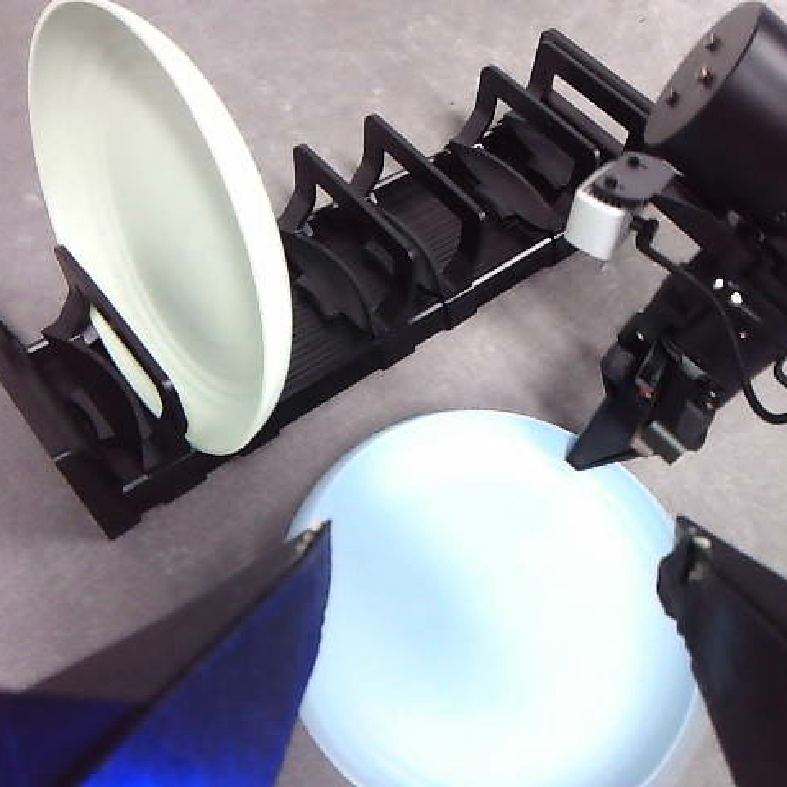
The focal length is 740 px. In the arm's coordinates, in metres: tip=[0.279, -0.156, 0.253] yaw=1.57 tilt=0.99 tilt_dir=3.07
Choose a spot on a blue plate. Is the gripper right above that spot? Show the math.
Blue plate: pixel (499, 599)
Spot straight below the gripper: (449, 775)
Error right in the picture ~ 0.022 m
Error up in the picture ~ 0.077 m
Picture right, in the arm's axes = (cos(yaw), sin(yaw)) = (cos(1.57), sin(1.57)) = (0.001, 1.000)
Picture up, in the arm's axes = (-sin(yaw), cos(yaw)) = (-1.000, 0.001)
Move = error right * picture right + error up * picture up = 0.022 * (0.001, 1.000) + 0.077 * (-1.000, 0.001) = (-0.077, 0.022) m
New position = tip + move = (0.279, -0.156) + (-0.077, 0.022) = (0.202, -0.134) m
Length of the move = sqrt((-0.077)**2 + 0.022**2) = 0.080 m
Lined up (within 0.02 m)? 0.080 >= 0.02, so no
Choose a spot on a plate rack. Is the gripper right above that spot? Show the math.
Plate rack: pixel (410, 246)
Spot straight below the gripper: (449, 775)
Error right in the picture ~ -0.032 m
Error up in the picture ~ 0.238 m
Picture right, in the arm's axes = (cos(yaw), sin(yaw)) = (cos(1.57), sin(1.57)) = (0.001, 1.000)
Picture up, in the arm's axes = (-sin(yaw), cos(yaw)) = (-1.000, 0.001)
Move = error right * picture right + error up * picture up = -0.032 * (0.001, 1.000) + 0.238 * (-1.000, 0.001) = (-0.238, -0.032) m
New position = tip + move = (0.279, -0.156) + (-0.238, -0.032) = (0.041, -0.188) m
Length of the move = sqrt((-0.238)**2 + (-0.032)**2) = 0.240 m
Lined up (within 0.02 m)? 0.240 >= 0.02, so no
